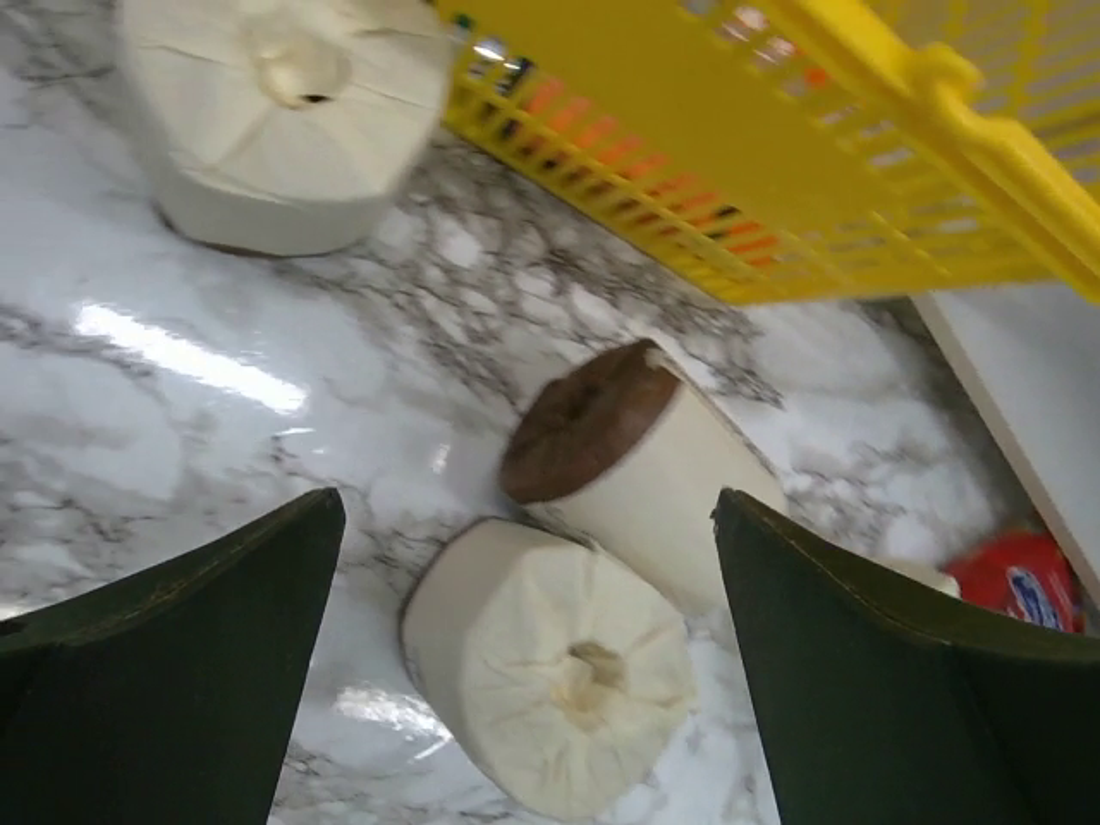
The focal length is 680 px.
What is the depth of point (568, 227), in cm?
41.5
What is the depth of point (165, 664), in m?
0.084
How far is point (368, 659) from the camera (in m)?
0.354
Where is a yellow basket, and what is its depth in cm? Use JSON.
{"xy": [788, 150], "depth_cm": 27.2}
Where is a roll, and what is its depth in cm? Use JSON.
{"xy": [543, 652], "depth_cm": 28.3}
